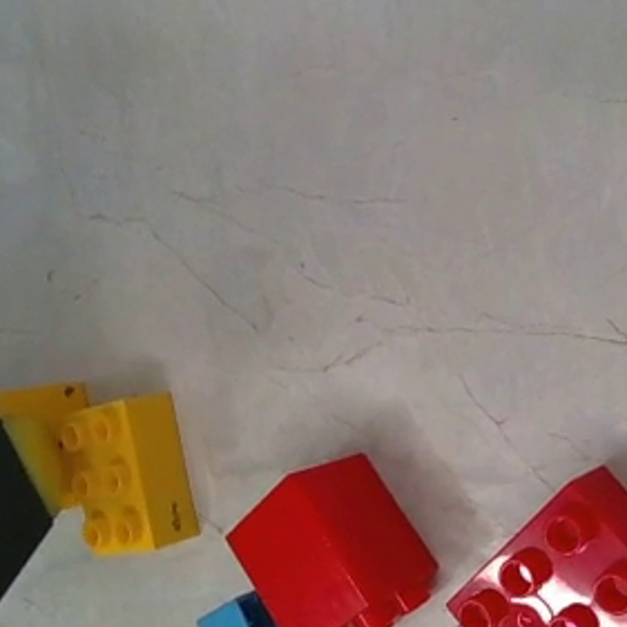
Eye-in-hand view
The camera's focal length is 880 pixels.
**Question:** Is the yellow lego at pixel (126, 467) less than 22 mm wide?
**Answer:** Nope

**Question:** Horizontal centring check: should the yellow lego at pixel (126, 467) move left or right, with the camera held still?
**Answer:** right

